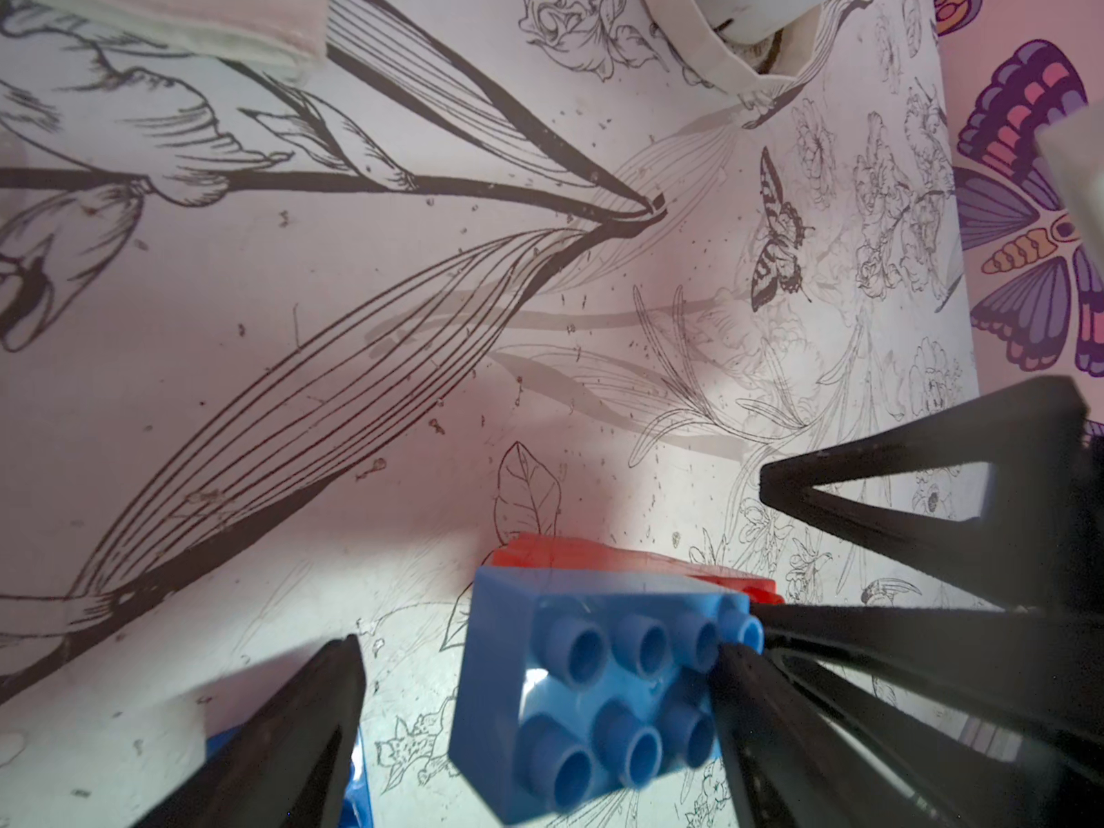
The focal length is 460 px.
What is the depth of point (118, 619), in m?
0.104
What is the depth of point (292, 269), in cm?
12.6
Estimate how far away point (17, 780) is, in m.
0.094
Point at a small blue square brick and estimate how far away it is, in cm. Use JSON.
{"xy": [591, 651], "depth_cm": 7.7}
